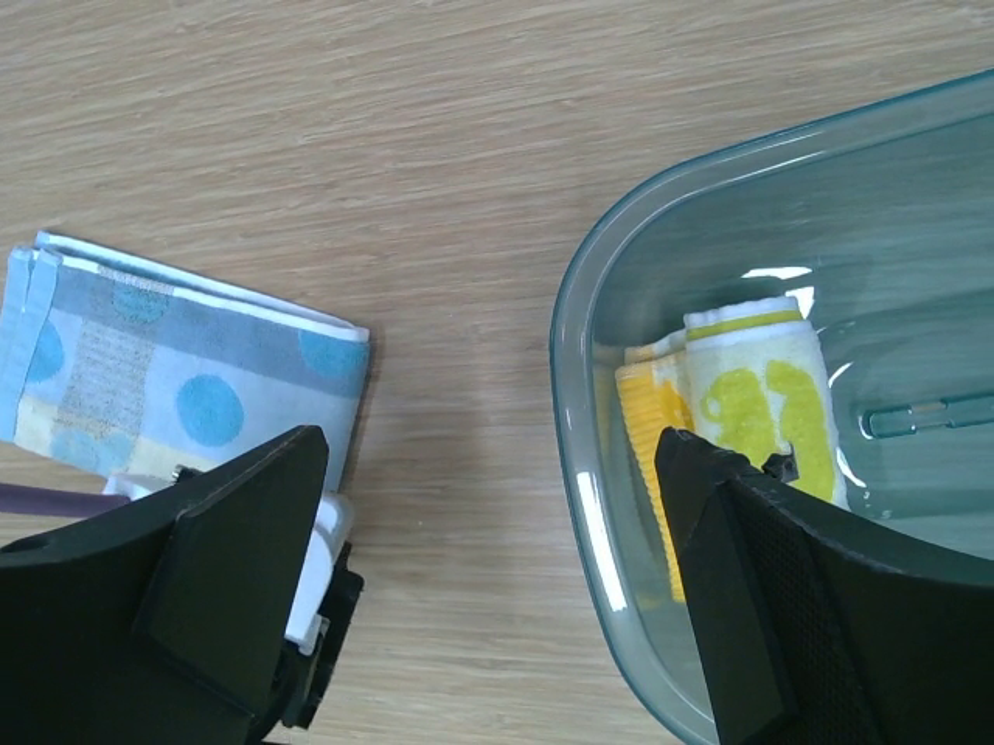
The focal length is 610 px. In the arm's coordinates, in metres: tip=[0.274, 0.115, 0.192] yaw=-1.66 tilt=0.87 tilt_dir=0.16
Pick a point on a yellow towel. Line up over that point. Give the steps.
Yellow towel: at (649, 387)
Going straight down, the gripper lands at: (559, 409)
Gap right in the picture ≈ 0.034 m
Gap up in the picture ≈ 0.007 m
Picture right, in the arm's axes = (cos(yaw), sin(yaw)) = (cos(-1.66), sin(-1.66)) = (-0.089, -0.996)
Picture up, in the arm's axes = (-sin(yaw), cos(yaw)) = (0.996, -0.089)
Move = gap right * picture right + gap up * picture up = 0.034 * (-0.089, -0.996) + 0.007 * (0.996, -0.089) = (0.004, -0.034) m
Target = tip + move = (0.274, 0.115) + (0.004, -0.034) = (0.278, 0.081) m
Length of the move = sqrt(0.004^2 + (-0.034)^2) = 0.034 m
Lined up to begin with (within 0.02 m)? 0.034 >= 0.02, so no
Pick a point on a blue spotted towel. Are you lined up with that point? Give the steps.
Blue spotted towel: at (143, 365)
Going straight down, the gripper lands at: (559, 409)
Gap right in the picture ≈ -0.269 m
Gap up in the picture ≈ 0.012 m
Picture right, in the arm's axes = (cos(yaw), sin(yaw)) = (cos(-1.66), sin(-1.66)) = (-0.089, -0.996)
Picture up, in the arm's axes = (-sin(yaw), cos(yaw)) = (0.996, -0.089)
Move = gap right * picture right + gap up * picture up = -0.269 * (-0.089, -0.996) + 0.012 * (0.996, -0.089) = (0.036, 0.267) m
Target = tip + move = (0.274, 0.115) + (0.036, 0.267) = (0.310, 0.382) m
Length of the move = sqrt(0.036^2 + 0.267^2) = 0.269 m
Lined up (within 0.02 m)? 0.269 >= 0.02, so no
